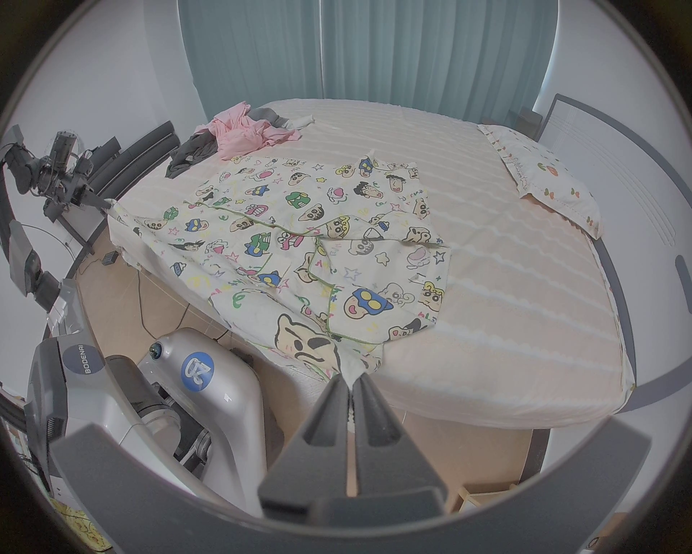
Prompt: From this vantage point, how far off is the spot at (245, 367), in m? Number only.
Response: 0.380

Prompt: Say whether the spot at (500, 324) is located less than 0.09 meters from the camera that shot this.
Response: No.

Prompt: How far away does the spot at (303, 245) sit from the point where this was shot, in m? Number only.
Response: 0.281

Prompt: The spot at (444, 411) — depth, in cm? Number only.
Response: 24.4

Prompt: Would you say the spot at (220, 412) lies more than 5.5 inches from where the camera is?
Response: Yes.

